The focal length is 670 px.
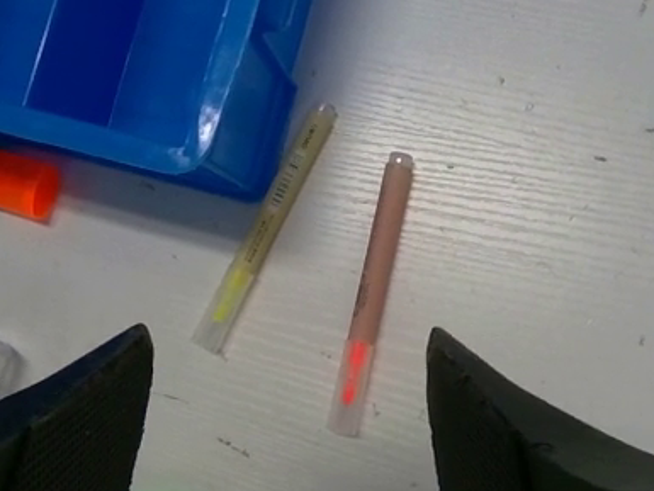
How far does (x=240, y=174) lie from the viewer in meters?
0.261

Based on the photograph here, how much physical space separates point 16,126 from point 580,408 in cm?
23.4

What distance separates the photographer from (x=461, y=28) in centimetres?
28.7

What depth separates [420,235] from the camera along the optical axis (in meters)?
0.280

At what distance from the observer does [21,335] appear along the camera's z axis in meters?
0.315

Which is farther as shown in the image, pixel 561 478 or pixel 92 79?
pixel 92 79

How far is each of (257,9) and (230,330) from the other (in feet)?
0.453

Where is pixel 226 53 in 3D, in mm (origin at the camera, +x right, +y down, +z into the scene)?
(-33, -62, 217)

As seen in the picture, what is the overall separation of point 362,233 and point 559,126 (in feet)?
0.300

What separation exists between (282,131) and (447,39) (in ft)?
0.264

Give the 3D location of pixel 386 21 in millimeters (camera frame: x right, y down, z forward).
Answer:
(26, -98, 294)

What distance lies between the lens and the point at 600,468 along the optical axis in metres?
0.074

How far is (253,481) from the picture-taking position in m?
0.284

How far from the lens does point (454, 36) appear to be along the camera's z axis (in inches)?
11.29

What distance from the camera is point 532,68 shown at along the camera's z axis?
0.278 metres

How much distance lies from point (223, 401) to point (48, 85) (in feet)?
0.493

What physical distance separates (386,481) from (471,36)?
190 mm

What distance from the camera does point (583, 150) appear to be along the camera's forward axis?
0.270 m

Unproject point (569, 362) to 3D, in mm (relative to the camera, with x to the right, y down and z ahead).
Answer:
(96, 46, 262)

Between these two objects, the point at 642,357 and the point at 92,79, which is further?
the point at 92,79

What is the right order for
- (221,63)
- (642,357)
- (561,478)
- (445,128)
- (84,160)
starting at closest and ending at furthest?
(561,478) < (221,63) < (642,357) < (445,128) < (84,160)

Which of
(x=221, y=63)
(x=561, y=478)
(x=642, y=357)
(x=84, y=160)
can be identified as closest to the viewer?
(x=561, y=478)

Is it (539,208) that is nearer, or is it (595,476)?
(595,476)
